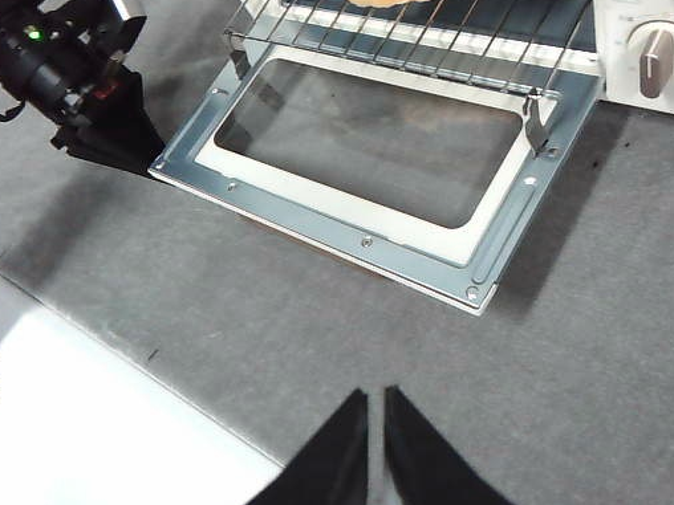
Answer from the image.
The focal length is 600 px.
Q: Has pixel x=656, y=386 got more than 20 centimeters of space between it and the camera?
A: Yes.
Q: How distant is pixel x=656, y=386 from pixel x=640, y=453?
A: 3.6 centimeters.
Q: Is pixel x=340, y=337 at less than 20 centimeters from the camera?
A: No.
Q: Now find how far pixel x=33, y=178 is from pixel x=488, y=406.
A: 49.5 centimeters.
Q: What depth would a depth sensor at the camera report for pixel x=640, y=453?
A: 29.4 centimeters.
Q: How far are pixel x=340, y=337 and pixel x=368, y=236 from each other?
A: 7.0 centimeters.
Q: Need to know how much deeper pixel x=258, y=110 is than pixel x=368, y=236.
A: 14.3 centimeters.
